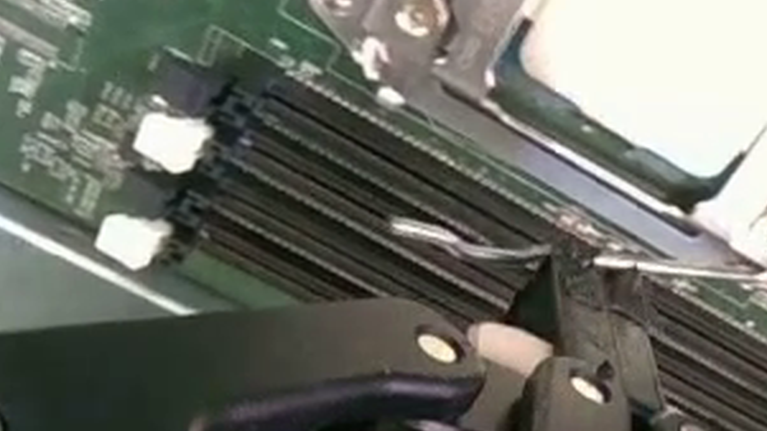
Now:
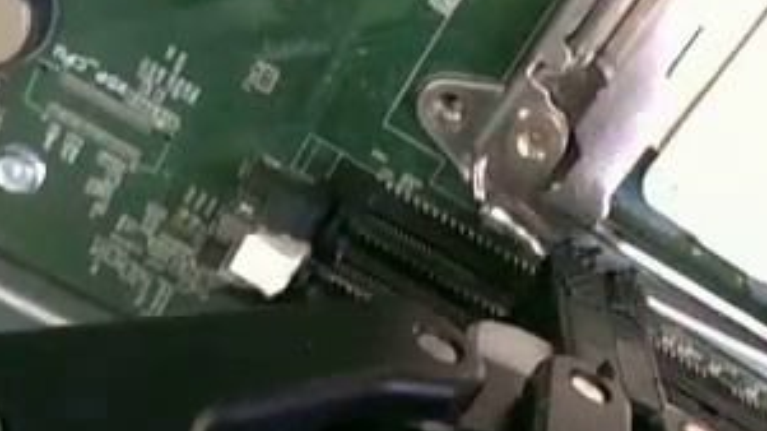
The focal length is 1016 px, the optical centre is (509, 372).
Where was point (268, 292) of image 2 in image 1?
[174, 171]
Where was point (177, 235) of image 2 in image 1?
[98, 131]
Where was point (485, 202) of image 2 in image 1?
[377, 83]
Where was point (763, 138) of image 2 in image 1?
[629, 5]
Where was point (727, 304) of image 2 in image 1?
[617, 178]
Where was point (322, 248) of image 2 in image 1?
[222, 129]
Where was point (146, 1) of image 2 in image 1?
out of view
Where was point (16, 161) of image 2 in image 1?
out of view
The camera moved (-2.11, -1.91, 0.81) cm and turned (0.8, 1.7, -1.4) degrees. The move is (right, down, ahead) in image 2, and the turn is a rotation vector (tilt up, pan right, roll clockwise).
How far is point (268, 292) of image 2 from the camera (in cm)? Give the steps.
Same point in image 1: (174, 171)
Lens distortion: small
Corrected for the turn = (174, 171) rotated by (-0.8, -1.7, 1.4) degrees = (146, 175)
Shift in x = 146 - 268 = -122 px
Pixels from centre = 146 - 509 = -363 px
Depth = (focal length * move right - pixels from centre * move ahead) / shift = (1016 * (-2.11) - (-363) * 0.81) / (-122) = (-2143.76 - (-294.03)) / (-122) = -1849.73 / (-122) = 15.2 cm
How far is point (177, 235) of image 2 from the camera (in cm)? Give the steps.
Same point in image 1: (98, 131)
Lens distortion: small
Corrected for the turn = (98, 131) rotated by (-0.8, -1.7, 1.4) degrees = (70, 133)
Shift in x = 70 - 177 = -107 px
Pixels from centre = 70 - 509 = -439 px
Depth = (focal length * move right - pixels from centre * move ahead) / shift = (1016 * (-2.11) - (-439) * 0.81) / (-107) = (-2143.76 - (-355.59)) / (-107) = -1788.17 / (-107) = 16.7 cm
